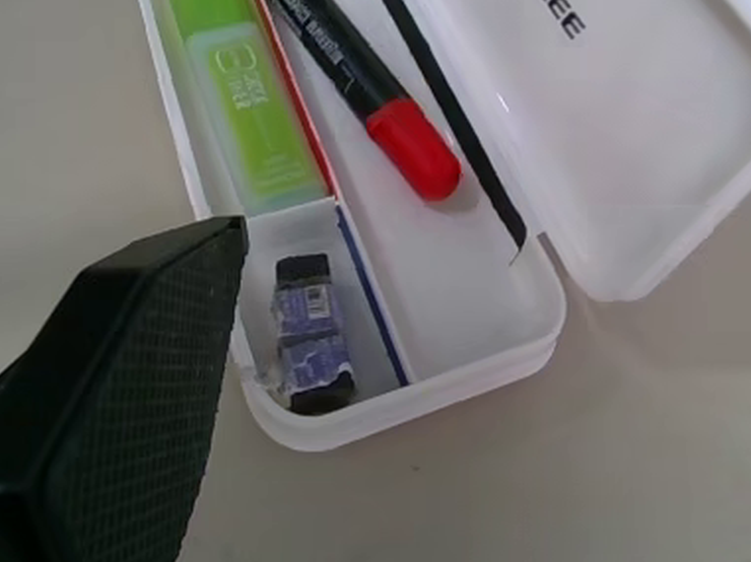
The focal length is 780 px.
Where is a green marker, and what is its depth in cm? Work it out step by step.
Pixel: (274, 172)
Endpoints: (204, 99), (276, 72)
Span in pixels = sqrt((276 - 204)**2 + (99 - 72)**2) = 77 px
Actual span ~ 2.6 cm
Distance from the camera = focal length * actual span / span in pixels = 780 * 2.6 / 77 = 26.3 cm
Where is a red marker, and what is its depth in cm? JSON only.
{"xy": [397, 125], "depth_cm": 25.7}
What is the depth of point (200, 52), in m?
0.272
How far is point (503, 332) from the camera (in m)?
0.230
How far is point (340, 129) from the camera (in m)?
0.277
